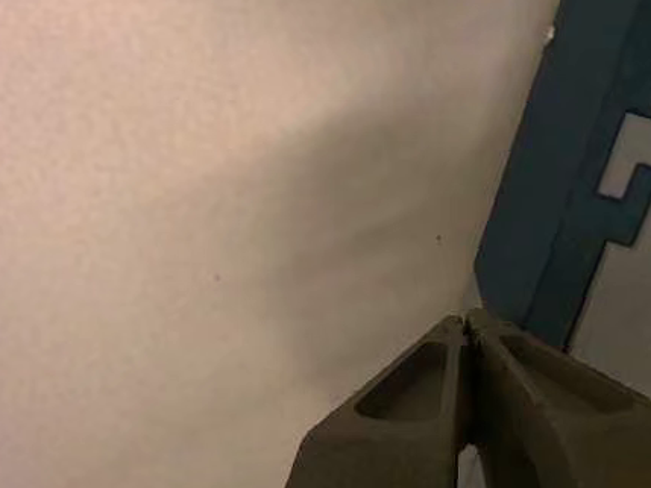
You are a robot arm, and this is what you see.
lens-to-point <138, 55> distance (meters): 0.21
camera range to point <94, 256> (meters): 0.24
closest to lens, point <103, 46> or point <163, 379>: point <103, 46>
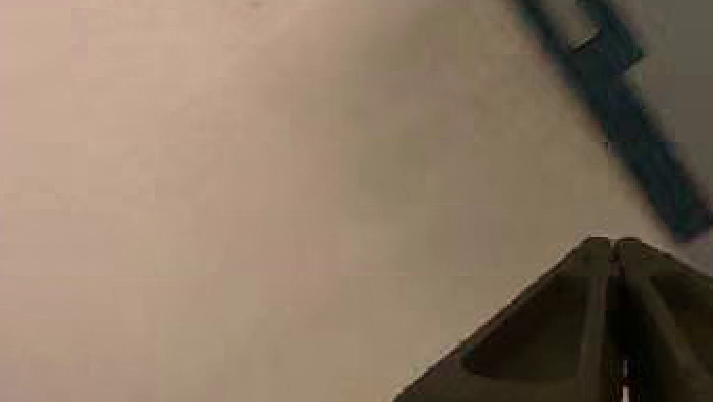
lens-to-point <147, 365> distance (meters): 0.30
camera range to point <258, 187> (meters): 0.28
closest to lens, point <147, 49> or point <670, 306>: point <670, 306>
